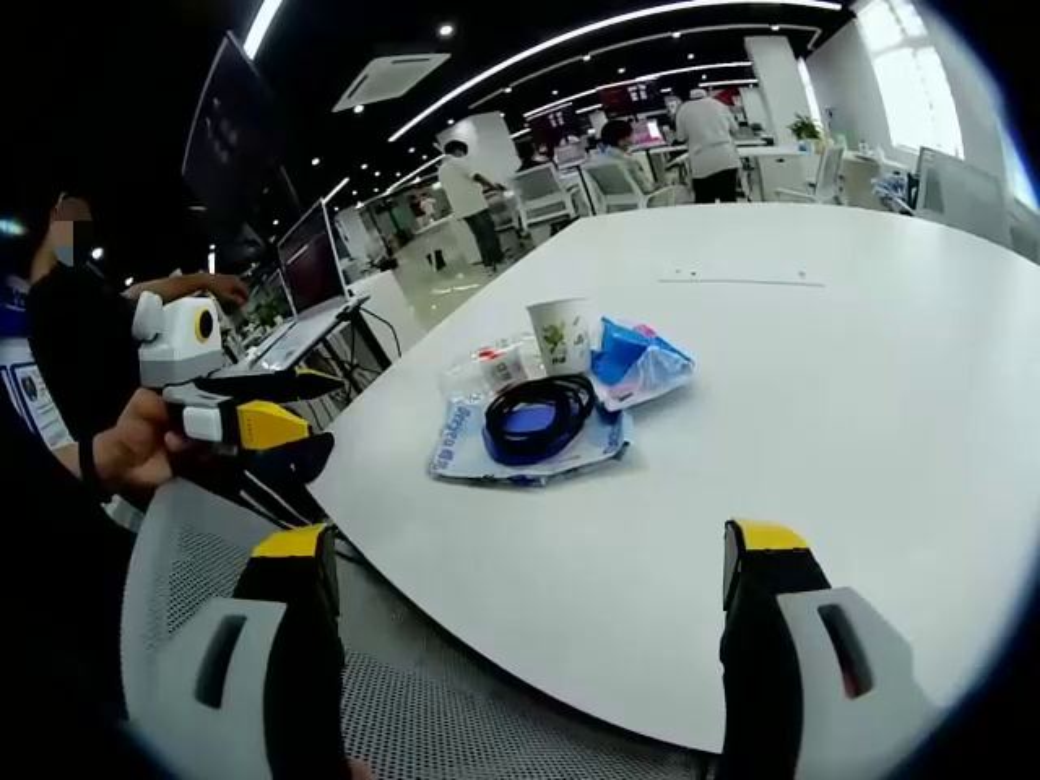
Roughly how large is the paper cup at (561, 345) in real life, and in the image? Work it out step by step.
Actual span ≈ 7.8 cm
Opposite edges: (556, 302), (565, 374)
Span in pixels = √((565 − 556)² + (374 − 302)²) = 73 px
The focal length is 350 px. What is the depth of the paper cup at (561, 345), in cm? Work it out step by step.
Depth = focal length × actual span / span in pixels = 350 × 7.8 / 73 = 37.4 cm
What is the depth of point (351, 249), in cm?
506.5
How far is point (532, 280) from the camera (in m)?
0.741
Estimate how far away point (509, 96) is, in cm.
425.5
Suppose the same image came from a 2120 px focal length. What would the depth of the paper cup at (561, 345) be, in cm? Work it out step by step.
Depth = focal length × actual span / span in pixels = 2120 × 7.8 / 73 = 226.5 cm
